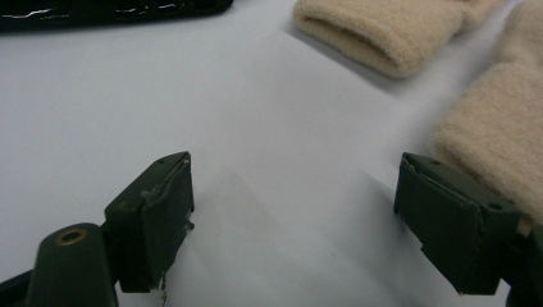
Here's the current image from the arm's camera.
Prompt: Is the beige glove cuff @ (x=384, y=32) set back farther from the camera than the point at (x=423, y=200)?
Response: Yes

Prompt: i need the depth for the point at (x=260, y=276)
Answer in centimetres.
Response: 9.7 cm

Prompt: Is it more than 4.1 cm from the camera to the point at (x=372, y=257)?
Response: Yes

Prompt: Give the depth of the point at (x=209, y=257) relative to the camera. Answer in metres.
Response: 0.100 m

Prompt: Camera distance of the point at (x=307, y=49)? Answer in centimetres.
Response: 15.2 cm

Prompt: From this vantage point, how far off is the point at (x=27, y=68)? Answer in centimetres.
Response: 14.1 cm

